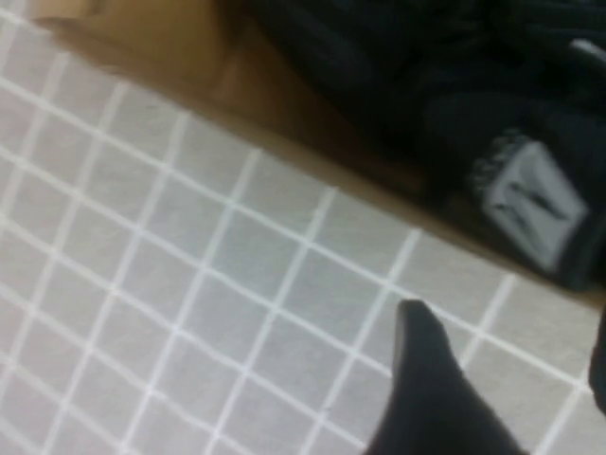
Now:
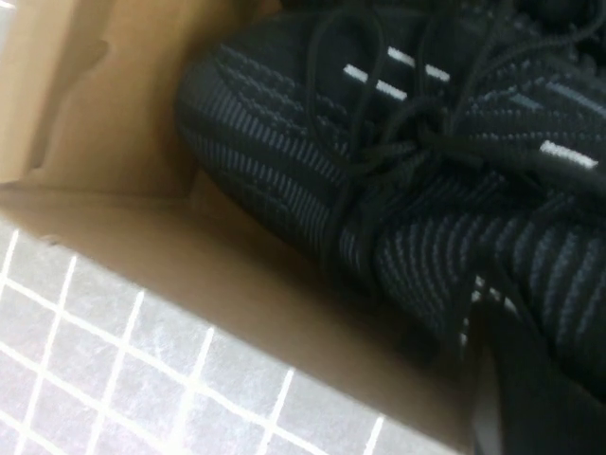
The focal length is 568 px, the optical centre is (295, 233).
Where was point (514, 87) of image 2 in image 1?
out of view
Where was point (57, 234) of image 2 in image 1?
[119, 66]
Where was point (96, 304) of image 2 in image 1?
[117, 192]
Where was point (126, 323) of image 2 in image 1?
[147, 211]
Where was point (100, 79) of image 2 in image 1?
out of view
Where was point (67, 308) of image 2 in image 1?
[89, 195]
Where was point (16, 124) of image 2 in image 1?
out of view
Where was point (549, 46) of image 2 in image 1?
out of view
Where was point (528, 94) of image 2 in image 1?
out of view
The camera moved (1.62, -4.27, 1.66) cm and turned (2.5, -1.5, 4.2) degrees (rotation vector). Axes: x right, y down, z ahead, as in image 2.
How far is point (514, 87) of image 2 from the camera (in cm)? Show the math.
Same point in image 1: out of view, so can't triangulate
Estimated depth ≈ 16.7 cm
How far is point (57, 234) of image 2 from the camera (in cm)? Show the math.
Same point in image 1: (119, 66)
Lens distortion: small
Without the rotation = (119, 66) rotated by (-2.5, 1.5, -4.2) degrees = (126, 106)
Shift in y = 106 − 234 = -128 px
Pixels from centre = 106 − 233 = -127 px
Depth = (focal length × move down − pixels from centre × move ahead) / shift = (568 × (-4.27) − (-127) × 1.66) / (-128) = (-2425.36 − (-210.82)) / (-128) = -2214.54 / (-128) = 17.3 cm
